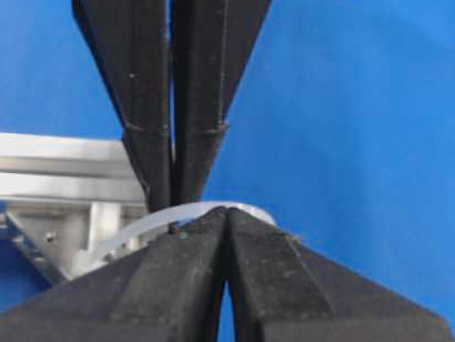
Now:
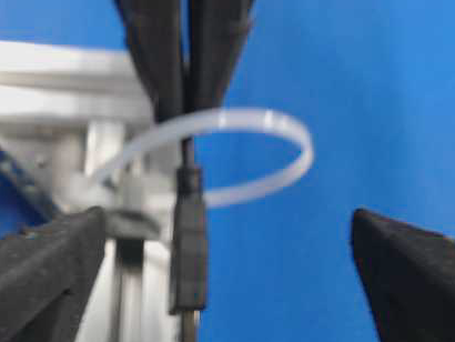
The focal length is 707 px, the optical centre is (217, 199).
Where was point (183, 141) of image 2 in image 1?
[170, 224]
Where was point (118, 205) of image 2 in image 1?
hidden
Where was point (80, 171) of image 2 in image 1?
[84, 246]
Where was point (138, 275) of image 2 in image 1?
hidden
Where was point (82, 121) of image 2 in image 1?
[85, 203]
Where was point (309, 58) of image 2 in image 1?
[284, 139]
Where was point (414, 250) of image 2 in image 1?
on the gripper
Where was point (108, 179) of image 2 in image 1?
[107, 255]
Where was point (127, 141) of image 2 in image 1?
[123, 221]
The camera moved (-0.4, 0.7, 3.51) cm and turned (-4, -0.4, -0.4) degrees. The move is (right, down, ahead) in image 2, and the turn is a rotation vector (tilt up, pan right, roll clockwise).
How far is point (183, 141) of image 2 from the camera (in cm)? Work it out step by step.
Same point in image 1: (170, 224)
Lens distortion: small
With the camera's turn undone = (170, 224) rotated by (4, 0.4, 0.4) degrees = (175, 174)
Shift in y = 174 - 141 = 33 px
Pixels from centre = 174 - 199 = -25 px
Depth = (focal length * move down - pixels from centre * move ahead) / shift = (707 * 0.7 - (-25) * 3.51) / 33 = (494.9 - (-87.75)) / 33 = 582.65 / 33 = 17.7 cm
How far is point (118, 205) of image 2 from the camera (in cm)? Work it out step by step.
Same point in image 1: hidden, so can't triangulate
Estimated depth ≈ 19.4 cm
